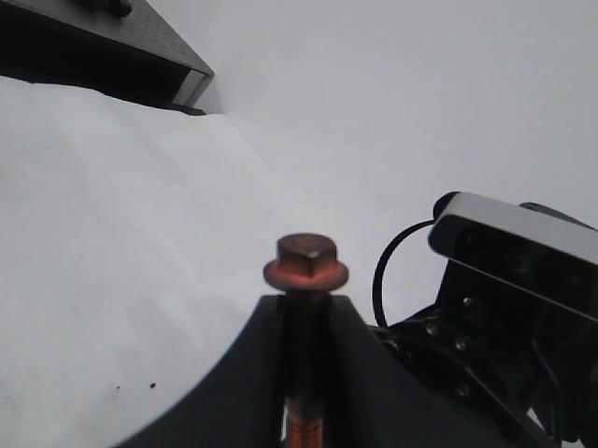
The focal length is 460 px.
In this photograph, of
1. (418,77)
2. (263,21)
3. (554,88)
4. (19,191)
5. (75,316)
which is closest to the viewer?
(75,316)

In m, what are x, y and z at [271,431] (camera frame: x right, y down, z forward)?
(-0.005, 0.037, 0.075)

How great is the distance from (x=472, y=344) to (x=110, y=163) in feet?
1.409

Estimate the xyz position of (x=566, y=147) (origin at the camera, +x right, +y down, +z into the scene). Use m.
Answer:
(0.356, -0.075, 0.622)

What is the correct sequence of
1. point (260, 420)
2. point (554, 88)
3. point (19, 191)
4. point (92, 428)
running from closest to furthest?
point (260, 420)
point (92, 428)
point (19, 191)
point (554, 88)

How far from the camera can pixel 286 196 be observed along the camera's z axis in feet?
2.552

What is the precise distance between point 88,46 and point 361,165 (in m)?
0.424

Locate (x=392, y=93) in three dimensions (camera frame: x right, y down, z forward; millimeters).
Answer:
(144, -170, 713)

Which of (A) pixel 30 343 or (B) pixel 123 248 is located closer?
(A) pixel 30 343

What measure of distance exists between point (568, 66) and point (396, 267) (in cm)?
36.6

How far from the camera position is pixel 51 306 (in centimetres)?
31.7

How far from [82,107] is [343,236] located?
1.406 feet

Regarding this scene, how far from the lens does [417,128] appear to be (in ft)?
2.301

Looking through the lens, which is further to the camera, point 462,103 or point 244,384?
point 462,103

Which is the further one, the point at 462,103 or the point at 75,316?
the point at 462,103

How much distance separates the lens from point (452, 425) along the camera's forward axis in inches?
2.55

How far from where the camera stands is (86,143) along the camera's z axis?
0.496 m

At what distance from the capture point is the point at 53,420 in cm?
26.2

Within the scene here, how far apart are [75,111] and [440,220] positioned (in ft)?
1.561

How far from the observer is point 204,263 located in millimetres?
473

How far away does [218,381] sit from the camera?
78 millimetres

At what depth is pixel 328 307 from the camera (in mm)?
107

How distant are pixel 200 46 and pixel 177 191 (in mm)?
429
